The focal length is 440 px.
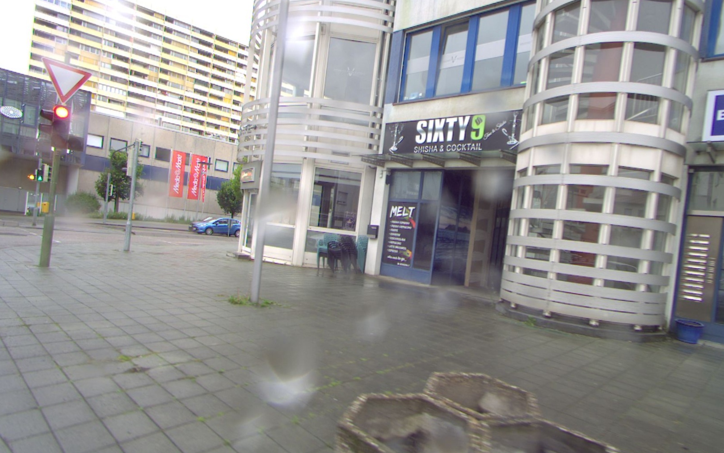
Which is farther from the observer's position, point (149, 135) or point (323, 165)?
point (149, 135)

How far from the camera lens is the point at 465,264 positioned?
12984 mm

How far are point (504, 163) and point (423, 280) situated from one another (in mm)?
3684

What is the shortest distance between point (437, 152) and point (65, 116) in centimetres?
4662

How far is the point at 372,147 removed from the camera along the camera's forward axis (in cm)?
1407

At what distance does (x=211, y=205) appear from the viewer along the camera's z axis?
5999 cm

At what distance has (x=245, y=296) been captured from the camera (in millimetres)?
7232

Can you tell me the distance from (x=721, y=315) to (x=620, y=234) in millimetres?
2938

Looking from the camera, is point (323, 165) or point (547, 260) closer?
point (547, 260)

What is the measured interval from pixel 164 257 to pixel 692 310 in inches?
519

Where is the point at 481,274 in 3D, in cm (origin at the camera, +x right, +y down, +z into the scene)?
(371, 142, 1337)

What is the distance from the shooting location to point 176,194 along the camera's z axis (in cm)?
5116

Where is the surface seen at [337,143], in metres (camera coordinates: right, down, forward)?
(-0.75, -2.53, 14.20)

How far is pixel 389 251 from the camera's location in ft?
42.7

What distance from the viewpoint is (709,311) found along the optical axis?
24.5 feet

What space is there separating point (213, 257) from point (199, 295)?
773 cm

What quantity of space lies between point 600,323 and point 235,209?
2128 inches

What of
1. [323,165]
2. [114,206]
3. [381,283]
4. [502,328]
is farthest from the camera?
[114,206]

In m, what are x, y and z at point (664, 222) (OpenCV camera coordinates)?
(4.98, -0.07, 6.99)

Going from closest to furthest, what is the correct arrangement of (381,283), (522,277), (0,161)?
(522,277)
(381,283)
(0,161)

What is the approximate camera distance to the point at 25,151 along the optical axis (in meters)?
42.8

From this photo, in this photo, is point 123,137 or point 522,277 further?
point 123,137

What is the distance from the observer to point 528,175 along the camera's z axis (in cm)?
922
